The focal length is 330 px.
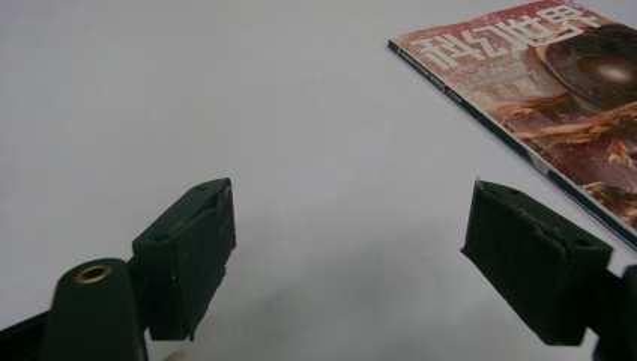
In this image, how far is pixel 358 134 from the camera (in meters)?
0.177

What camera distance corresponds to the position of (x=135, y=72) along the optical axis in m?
0.207

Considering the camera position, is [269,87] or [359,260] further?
[269,87]

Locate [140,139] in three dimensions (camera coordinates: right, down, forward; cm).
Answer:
(-9.1, -2.1, 16.6)

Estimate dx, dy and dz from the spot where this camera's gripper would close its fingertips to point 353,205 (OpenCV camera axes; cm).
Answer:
(0.6, 0.3, 3.2)

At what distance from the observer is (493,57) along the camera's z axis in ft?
0.753

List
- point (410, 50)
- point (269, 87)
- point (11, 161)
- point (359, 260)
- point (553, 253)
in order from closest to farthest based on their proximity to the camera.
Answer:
point (553, 253)
point (359, 260)
point (11, 161)
point (269, 87)
point (410, 50)

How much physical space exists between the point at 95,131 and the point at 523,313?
0.644 ft

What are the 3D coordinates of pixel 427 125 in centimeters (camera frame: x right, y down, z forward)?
(6.2, -3.2, 18.6)

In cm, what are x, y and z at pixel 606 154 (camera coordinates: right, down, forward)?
(14.9, -1.4, 16.8)

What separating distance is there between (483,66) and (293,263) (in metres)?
0.189

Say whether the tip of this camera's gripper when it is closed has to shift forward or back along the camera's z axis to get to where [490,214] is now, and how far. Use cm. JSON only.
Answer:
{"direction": "back", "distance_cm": 2.9}

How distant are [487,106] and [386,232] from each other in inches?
4.34

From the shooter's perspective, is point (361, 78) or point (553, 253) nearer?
point (553, 253)

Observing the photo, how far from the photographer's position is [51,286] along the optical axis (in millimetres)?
114

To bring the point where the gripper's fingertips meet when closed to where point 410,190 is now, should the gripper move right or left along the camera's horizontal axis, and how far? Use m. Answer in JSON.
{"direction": "right", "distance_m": 0.034}

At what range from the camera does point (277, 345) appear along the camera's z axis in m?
0.106

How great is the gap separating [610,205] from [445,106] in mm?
95

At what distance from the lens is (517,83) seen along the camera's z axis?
0.208m

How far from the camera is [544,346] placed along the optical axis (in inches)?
4.07

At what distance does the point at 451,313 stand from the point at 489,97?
0.456 feet

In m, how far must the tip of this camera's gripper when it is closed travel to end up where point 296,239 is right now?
0.031

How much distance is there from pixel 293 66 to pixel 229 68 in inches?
1.68

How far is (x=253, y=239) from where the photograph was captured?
5.16 inches

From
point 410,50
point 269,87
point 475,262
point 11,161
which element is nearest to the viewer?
point 475,262

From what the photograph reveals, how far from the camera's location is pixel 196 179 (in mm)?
151

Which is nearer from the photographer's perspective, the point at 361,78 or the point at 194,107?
the point at 194,107
